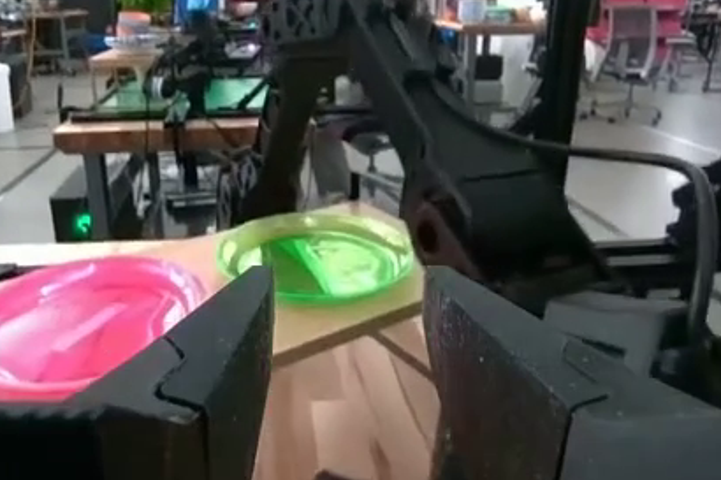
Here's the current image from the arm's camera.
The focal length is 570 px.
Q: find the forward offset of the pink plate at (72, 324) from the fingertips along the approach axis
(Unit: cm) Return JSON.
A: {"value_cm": 21.7}
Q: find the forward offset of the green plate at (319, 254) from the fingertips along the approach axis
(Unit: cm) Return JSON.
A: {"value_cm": 33.3}
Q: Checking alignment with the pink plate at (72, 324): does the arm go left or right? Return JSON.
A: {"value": "left"}
